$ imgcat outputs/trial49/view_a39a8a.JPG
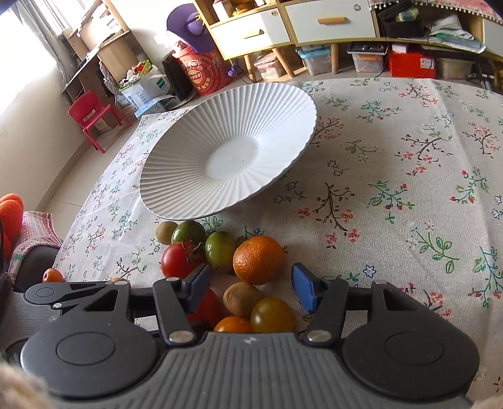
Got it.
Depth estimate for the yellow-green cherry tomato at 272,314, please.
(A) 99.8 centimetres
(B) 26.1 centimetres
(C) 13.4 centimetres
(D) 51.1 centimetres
C
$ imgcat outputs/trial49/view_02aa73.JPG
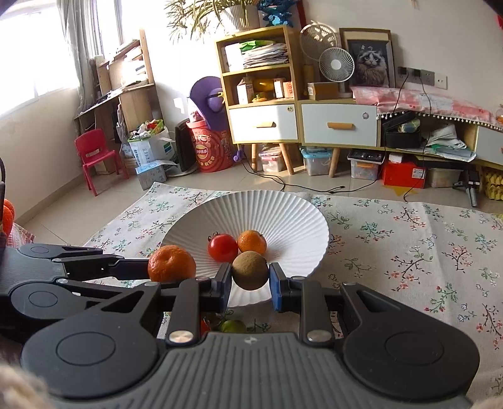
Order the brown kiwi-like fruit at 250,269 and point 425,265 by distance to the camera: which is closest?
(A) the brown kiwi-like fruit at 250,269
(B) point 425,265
A
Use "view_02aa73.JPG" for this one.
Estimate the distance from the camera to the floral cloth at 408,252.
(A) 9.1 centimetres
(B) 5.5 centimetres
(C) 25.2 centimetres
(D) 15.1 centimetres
C
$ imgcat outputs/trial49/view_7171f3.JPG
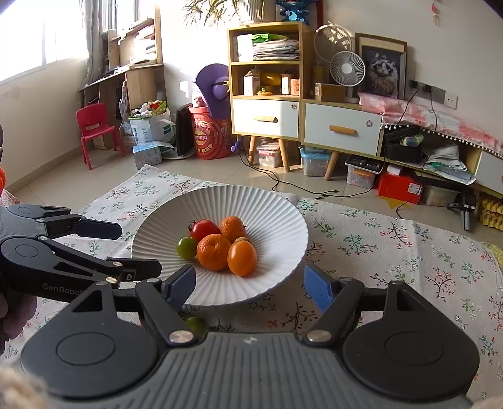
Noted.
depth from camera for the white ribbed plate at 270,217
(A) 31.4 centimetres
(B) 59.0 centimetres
A
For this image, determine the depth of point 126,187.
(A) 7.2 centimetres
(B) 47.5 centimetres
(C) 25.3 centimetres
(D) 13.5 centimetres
B
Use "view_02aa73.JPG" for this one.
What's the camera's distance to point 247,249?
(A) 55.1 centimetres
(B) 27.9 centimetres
B
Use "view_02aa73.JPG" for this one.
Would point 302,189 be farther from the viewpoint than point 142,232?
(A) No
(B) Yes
B
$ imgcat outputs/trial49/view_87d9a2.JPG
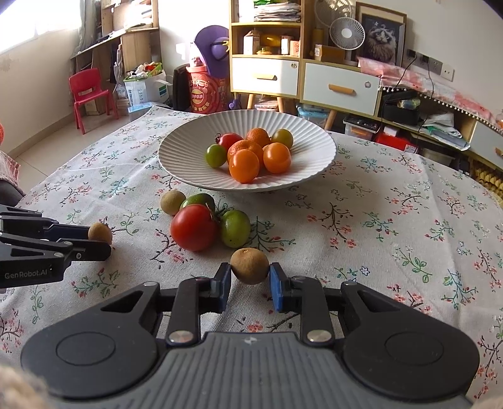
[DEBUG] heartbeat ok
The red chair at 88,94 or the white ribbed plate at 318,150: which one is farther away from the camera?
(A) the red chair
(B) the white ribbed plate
A
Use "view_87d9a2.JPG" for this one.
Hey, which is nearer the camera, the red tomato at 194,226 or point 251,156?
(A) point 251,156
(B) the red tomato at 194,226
B
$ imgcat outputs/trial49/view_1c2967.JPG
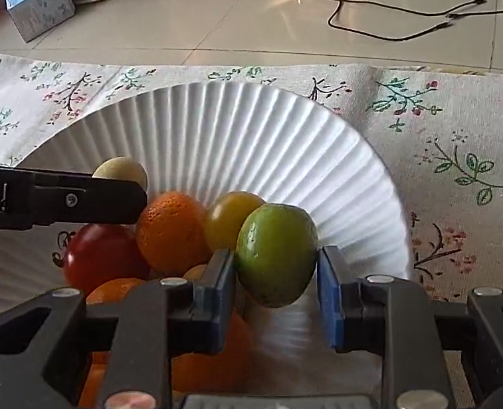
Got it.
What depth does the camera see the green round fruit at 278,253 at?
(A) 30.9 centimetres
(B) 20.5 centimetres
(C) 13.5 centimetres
C
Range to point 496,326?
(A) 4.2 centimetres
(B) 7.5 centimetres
B
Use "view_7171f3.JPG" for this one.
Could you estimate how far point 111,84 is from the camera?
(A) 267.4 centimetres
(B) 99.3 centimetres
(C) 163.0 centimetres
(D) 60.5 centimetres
C
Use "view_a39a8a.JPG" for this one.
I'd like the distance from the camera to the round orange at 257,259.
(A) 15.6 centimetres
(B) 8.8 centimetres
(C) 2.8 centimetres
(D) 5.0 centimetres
A
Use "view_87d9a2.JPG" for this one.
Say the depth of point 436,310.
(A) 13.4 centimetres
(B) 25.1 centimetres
A
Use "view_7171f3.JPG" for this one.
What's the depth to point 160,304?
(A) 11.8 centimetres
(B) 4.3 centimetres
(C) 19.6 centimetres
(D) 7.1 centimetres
D
